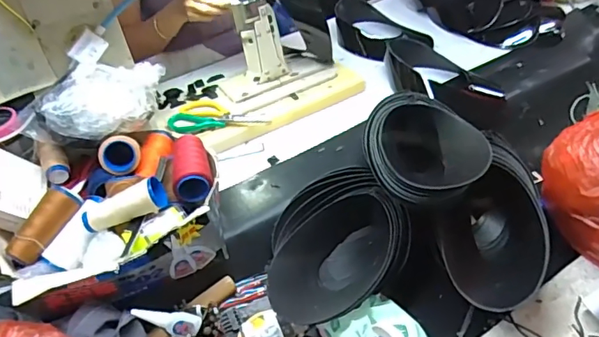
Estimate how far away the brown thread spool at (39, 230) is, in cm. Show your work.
Edges: (70, 190), (14, 261)
Real size: about 11.7 cm
Size in pixels = sqrt((70 - 14)^2 + (261 - 190)^2) = 90 px
Focal length: about 490 px
Depth = focal length * real size / size in pixels = 490 * 11.7 / 90 = 63.7 cm
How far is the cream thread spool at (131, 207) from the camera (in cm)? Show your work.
Edges: (85, 227), (164, 187)
Real size: about 11.3 cm
Size in pixels = sqrt((164 - 85)^2 + (227 - 187)^2) = 89 px
Depth = focal length * real size / size in pixels = 490 * 11.3 / 89 = 62.2 cm
